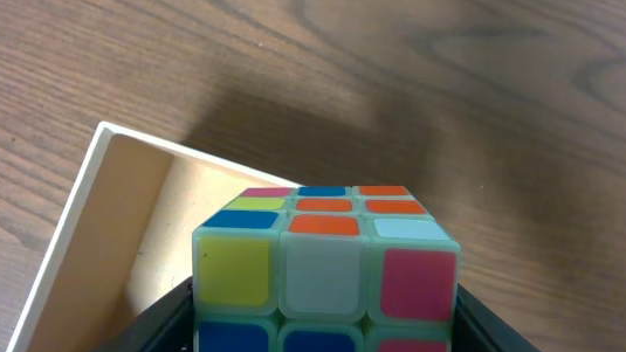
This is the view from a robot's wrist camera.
how far between point (296, 119) and point (195, 57)
[cm] Just the number.

9.3

What is the distance between the camera and point (16, 15), in cm? Just the number.

29.8

Tell me how far into the scene point (232, 278) sits, measured from the camera. [cm] Just the number.

7.9

